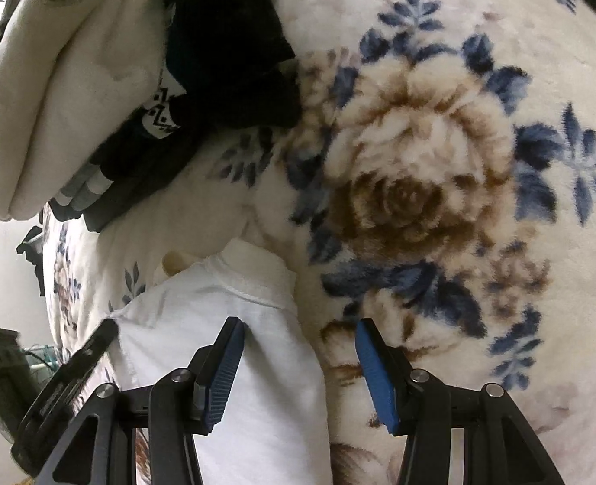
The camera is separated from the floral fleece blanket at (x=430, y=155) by 5.4 in.
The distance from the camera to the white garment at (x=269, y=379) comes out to 5.3 in.
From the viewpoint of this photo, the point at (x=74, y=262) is 14.2 in away.
